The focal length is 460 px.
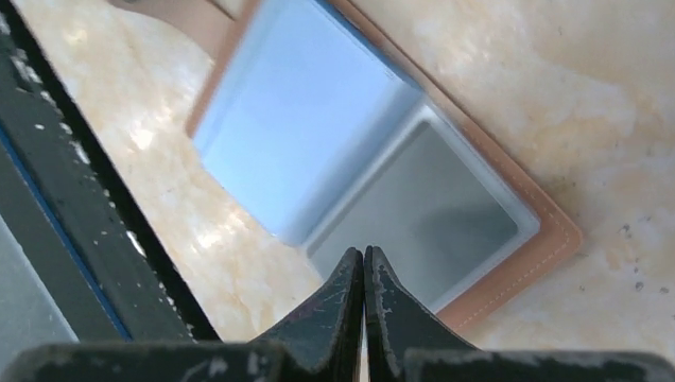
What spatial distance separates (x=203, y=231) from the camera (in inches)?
10.10

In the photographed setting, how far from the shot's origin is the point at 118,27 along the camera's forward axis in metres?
0.245

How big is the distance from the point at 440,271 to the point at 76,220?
25.2 cm

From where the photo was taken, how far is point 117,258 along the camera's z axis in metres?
0.302

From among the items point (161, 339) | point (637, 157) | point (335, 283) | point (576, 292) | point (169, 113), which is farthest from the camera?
point (161, 339)

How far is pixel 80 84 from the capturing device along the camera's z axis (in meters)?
0.275

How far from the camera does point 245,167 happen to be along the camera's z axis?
206 millimetres

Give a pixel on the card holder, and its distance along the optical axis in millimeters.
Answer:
(298, 138), 188 millimeters

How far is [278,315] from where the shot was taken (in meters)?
0.244

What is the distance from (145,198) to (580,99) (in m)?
0.232

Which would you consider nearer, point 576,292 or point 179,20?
point 576,292

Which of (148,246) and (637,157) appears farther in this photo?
(148,246)

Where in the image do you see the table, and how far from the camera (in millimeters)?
[670, 96], 130 millimeters

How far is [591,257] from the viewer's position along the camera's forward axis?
0.155 meters

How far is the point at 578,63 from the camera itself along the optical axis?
5.54 inches

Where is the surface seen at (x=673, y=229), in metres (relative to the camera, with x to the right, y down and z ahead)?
(0.109, 0.013, 0.139)

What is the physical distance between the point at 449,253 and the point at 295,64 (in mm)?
93

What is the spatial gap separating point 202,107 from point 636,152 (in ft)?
0.612

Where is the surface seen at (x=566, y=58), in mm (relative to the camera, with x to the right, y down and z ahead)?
(74, -43, 143)
